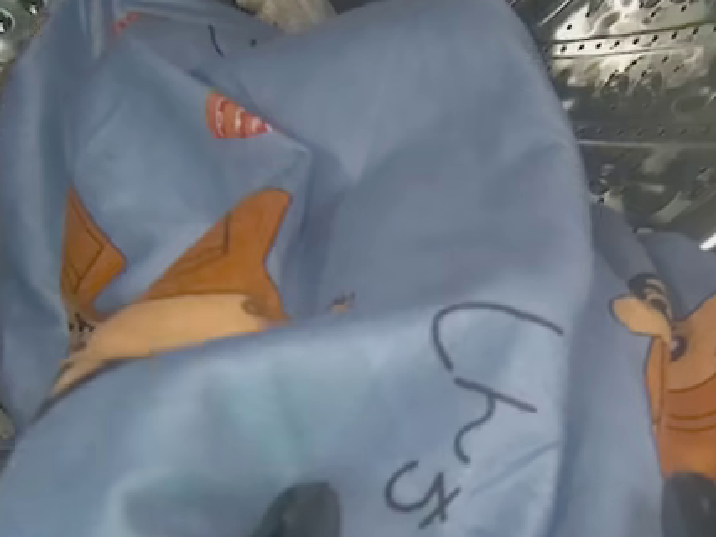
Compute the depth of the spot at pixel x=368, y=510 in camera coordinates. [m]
0.094

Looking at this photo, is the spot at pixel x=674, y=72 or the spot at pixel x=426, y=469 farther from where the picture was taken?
spot at pixel x=674, y=72

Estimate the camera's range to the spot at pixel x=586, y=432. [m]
0.100

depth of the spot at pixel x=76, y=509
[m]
0.097

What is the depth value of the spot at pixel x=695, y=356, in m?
0.124

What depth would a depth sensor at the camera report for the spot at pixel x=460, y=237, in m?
0.116

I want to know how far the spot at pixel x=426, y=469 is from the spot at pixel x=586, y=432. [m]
0.022

